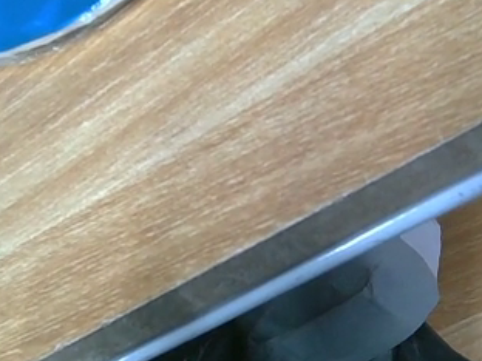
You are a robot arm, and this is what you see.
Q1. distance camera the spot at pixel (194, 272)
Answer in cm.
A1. Roughly 7 centimeters.

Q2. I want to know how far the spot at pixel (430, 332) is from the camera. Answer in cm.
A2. Roughly 11 centimeters.

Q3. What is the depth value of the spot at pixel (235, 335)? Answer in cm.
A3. Roughly 12 centimeters.

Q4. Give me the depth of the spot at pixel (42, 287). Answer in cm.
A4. Roughly 8 centimeters.

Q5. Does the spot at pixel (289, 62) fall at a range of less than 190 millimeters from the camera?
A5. Yes.

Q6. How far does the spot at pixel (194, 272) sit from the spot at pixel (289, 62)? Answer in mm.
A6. Roughly 29 millimeters.

